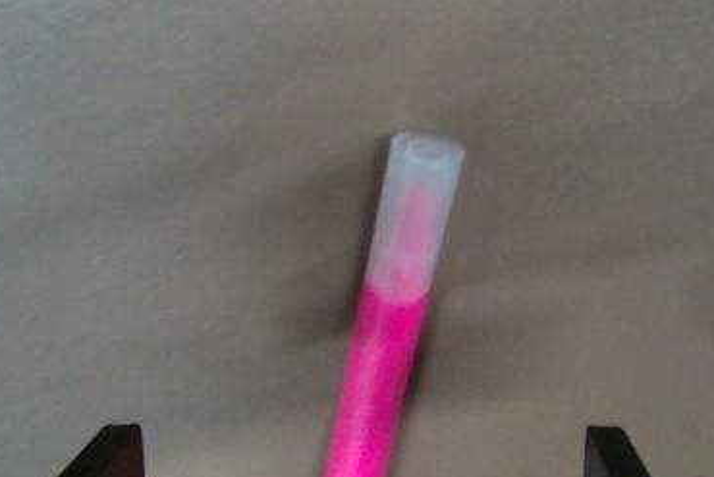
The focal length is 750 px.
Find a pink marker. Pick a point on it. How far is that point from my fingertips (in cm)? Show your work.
Where the fingertips would meet: pixel (363, 472), depth: about 16.4 cm
Pink marker: pixel (425, 163), depth: about 16.6 cm
Forward = object depth - fingertip depth = 16.6 - 16.4 = 0.2 cm
Right of the fingertips: about 1.4 cm
Down from the fingertips: about -6.8 cm
Total distance = sqrt(forward^2 + right^2 + down^2) = sqrt(0.2^2 + 1.4^2 + (-6.8)^2) = 6.9 cm
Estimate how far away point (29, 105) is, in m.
0.166
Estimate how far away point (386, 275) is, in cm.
17.7
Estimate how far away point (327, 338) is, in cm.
19.4
